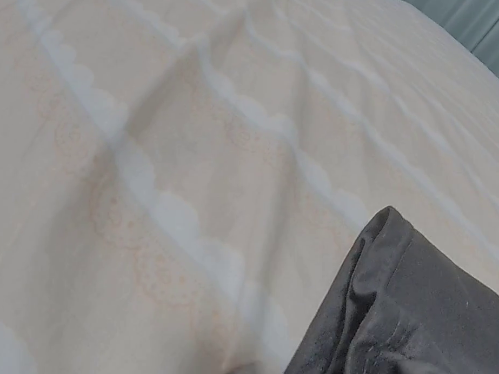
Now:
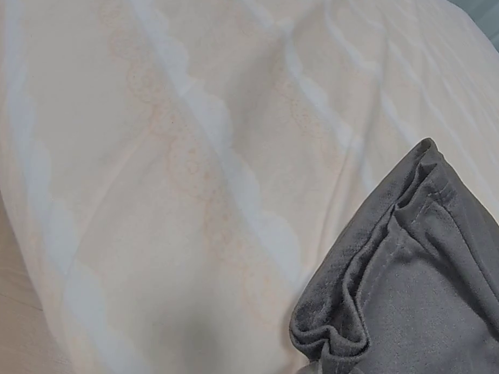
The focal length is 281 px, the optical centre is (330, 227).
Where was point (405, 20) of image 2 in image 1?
[335, 32]
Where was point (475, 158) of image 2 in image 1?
[455, 196]
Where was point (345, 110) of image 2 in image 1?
[230, 226]
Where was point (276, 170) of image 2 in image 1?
out of view
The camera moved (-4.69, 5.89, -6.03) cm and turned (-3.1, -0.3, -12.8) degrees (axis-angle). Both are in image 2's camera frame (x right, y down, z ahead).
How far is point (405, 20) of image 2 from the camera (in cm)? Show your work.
Same point in image 1: (335, 32)
Lens distortion: too large to triangulate
Depth by eye ≈ 32.9 cm
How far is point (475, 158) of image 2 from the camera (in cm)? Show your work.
Same point in image 1: (455, 196)
Lens distortion: too large to triangulate
Depth by eye ≈ 26.5 cm
